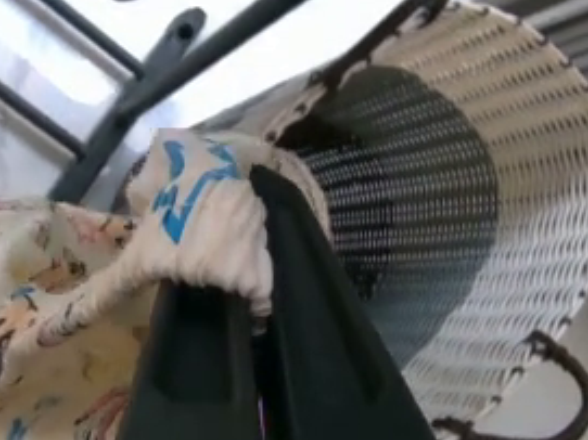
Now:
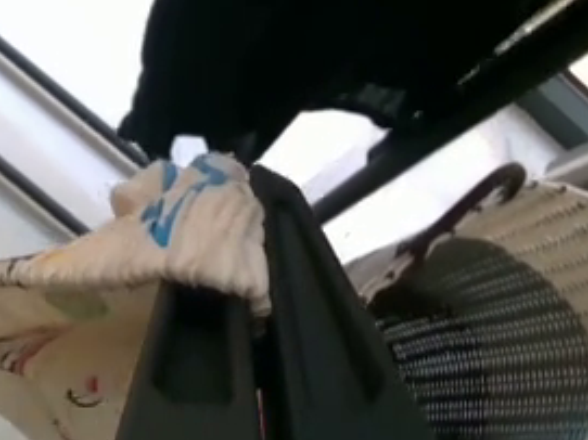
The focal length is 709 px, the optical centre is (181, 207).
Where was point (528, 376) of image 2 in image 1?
[432, 205]
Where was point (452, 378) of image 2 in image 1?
[358, 208]
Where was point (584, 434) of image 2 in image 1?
[482, 261]
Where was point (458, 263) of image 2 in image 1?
[371, 92]
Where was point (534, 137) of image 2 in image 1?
out of view
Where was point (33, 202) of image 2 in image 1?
out of view
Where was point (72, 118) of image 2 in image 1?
out of view
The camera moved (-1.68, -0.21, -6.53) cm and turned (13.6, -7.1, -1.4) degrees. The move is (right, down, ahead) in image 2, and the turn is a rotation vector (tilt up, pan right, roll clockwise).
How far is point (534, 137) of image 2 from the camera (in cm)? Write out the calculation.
In image 1: out of view, so can't triangulate
Estimated depth ≈ 128.2 cm
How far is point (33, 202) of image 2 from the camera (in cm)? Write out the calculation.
In image 1: out of view, so can't triangulate
Estimated depth ≈ 97.5 cm
